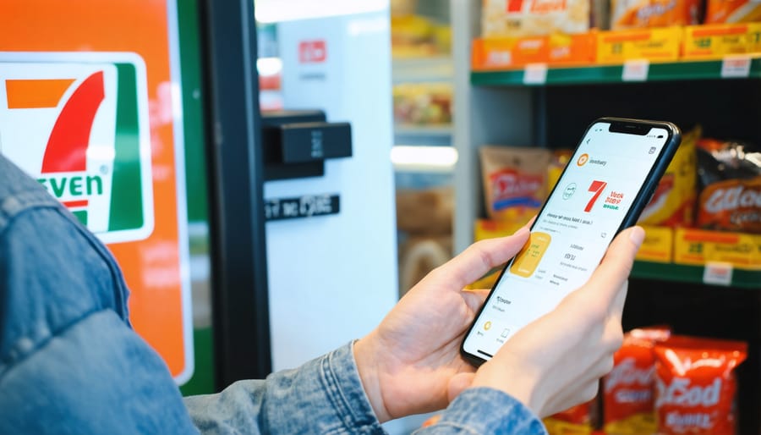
**How big is the smartphone seen at (575, 226) along its longest side? In millimeters, please.**
Around 148 millimetres.

**How far from the camera would you say the smartphone seen at (575, 226) is? In millimeters, please.**
Around 619 millimetres.

